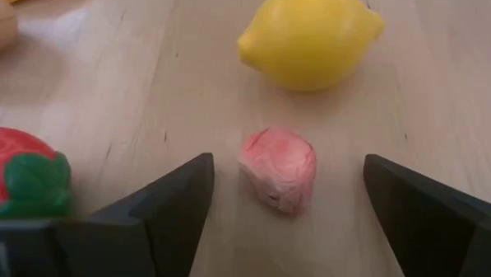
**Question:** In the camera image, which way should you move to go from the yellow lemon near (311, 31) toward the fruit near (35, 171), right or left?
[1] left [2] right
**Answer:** 1

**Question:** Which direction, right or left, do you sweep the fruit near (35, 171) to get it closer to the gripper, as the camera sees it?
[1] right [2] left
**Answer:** 1

